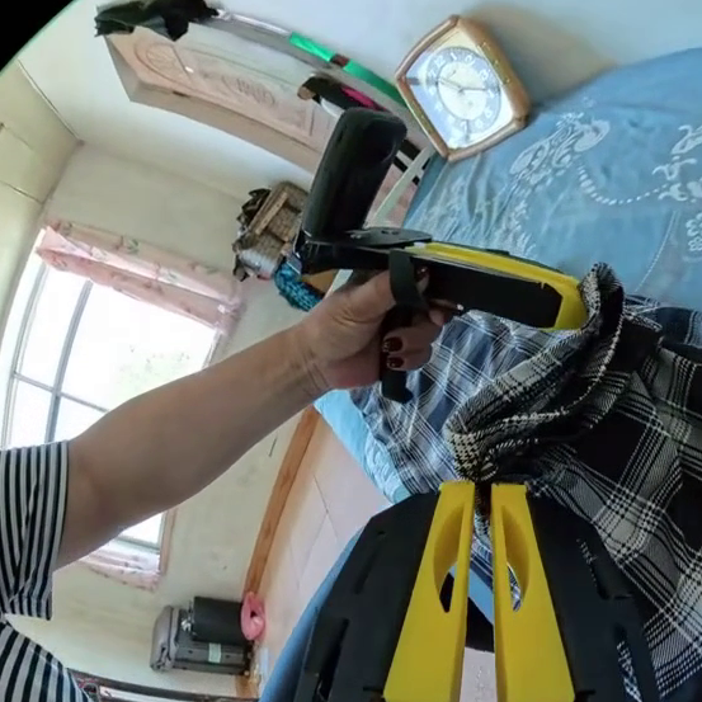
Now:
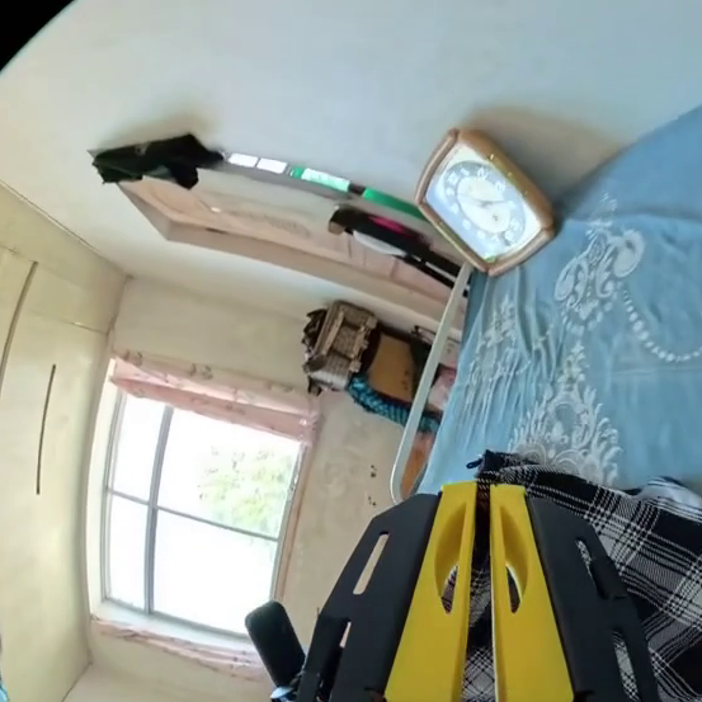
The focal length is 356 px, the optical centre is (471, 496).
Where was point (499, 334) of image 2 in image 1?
[443, 208]
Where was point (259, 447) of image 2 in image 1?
[173, 333]
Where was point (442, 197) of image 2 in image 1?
[422, 78]
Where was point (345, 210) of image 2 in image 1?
[320, 77]
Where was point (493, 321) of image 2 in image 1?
[440, 199]
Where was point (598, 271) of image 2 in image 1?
[559, 148]
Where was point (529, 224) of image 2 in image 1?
[503, 113]
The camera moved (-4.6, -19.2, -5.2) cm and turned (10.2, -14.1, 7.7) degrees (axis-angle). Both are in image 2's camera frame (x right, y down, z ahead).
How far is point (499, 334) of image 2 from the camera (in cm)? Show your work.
In image 1: (443, 208)
Lens distortion: too large to triangulate
Estimated depth ≈ 111.8 cm
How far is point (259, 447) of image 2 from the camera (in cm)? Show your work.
In image 1: (173, 333)
Lens distortion: too large to triangulate
Estimated depth ≈ 347.0 cm
